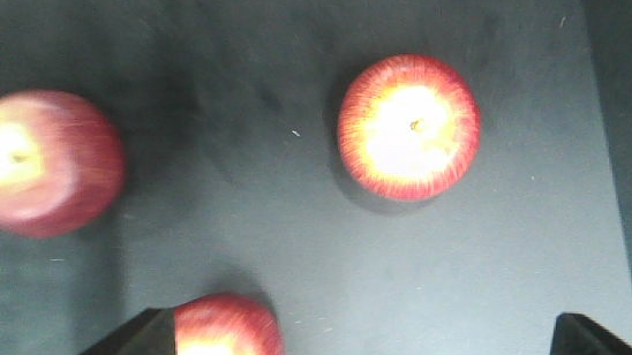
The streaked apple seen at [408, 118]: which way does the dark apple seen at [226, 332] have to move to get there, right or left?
Right.

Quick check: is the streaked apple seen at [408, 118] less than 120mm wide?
Yes.

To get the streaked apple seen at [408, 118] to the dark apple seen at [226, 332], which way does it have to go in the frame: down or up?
Down.

